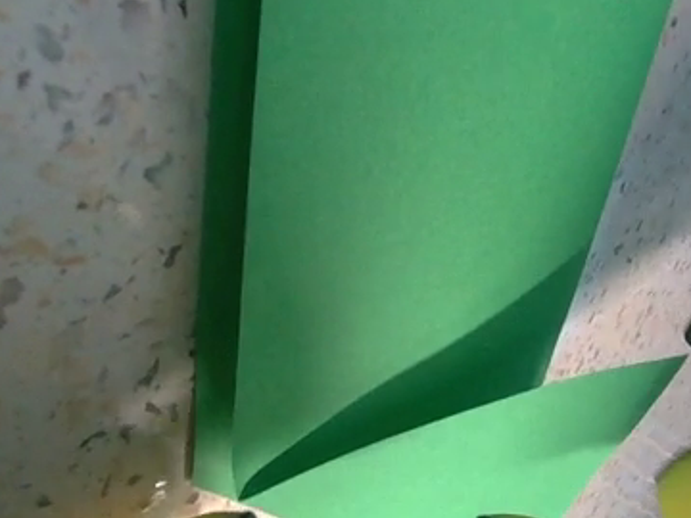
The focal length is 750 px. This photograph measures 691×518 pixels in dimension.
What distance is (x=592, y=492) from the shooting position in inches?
10.76

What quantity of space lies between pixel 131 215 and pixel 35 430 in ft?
0.077

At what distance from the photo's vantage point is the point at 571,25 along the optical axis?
11.4cm

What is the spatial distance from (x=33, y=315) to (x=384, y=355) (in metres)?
0.058

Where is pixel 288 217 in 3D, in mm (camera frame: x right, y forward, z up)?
(-6, 87, 5)

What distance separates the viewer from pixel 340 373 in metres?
0.107

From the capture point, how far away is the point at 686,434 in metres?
0.380

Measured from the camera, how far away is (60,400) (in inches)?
2.92

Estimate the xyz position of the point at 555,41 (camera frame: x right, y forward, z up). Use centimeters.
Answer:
(3.2, 11.3, 3.3)

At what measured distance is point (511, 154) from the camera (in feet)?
0.382

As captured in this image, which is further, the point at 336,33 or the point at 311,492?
the point at 311,492

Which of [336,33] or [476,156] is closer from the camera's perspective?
[336,33]

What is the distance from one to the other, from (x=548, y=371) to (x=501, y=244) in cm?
6.5

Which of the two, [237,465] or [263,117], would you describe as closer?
[263,117]

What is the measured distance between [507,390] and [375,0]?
0.092m

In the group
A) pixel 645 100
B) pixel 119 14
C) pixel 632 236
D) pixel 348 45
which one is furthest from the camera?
pixel 632 236

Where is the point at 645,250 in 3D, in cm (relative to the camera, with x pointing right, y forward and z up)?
(7.9, 19.6, 0.2)

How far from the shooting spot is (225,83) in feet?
0.240

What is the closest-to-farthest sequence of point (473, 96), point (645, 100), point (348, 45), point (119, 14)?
point (119, 14) → point (348, 45) → point (473, 96) → point (645, 100)

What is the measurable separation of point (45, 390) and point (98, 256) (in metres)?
0.014

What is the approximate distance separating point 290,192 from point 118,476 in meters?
0.038

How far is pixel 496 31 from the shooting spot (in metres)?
0.101

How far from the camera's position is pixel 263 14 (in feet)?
0.239
